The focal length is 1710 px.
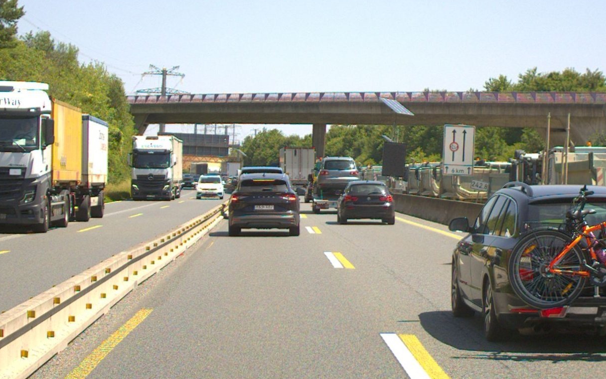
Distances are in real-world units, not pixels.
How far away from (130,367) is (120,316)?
476 centimetres

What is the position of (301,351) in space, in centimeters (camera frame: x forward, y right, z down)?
(1470, -1, 139)

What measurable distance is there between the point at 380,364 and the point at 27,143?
105ft

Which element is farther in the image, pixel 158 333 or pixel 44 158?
pixel 44 158

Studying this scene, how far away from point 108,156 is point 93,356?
42238 mm

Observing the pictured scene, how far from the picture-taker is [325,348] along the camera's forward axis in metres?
14.9

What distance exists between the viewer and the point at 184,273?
26.0 meters

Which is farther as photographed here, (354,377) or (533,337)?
(533,337)

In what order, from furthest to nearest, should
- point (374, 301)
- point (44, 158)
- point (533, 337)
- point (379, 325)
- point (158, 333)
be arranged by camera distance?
point (44, 158), point (374, 301), point (379, 325), point (158, 333), point (533, 337)

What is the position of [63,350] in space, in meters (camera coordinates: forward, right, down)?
(13.59, -1.91, 1.27)

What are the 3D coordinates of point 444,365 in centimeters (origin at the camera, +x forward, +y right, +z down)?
(1357, 113, 139)

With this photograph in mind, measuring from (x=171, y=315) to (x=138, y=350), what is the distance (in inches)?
144

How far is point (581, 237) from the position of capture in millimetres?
13638

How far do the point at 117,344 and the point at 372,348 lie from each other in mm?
2252

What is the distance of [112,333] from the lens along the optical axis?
637 inches

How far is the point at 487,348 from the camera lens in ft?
49.1

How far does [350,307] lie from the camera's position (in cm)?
1948

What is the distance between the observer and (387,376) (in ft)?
42.4

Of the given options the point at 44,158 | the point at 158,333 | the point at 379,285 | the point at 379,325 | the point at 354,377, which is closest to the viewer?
the point at 354,377

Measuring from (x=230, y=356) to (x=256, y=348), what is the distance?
728mm

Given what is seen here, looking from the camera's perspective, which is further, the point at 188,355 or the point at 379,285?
the point at 379,285

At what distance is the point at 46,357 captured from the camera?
12790 millimetres

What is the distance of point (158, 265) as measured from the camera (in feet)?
79.4
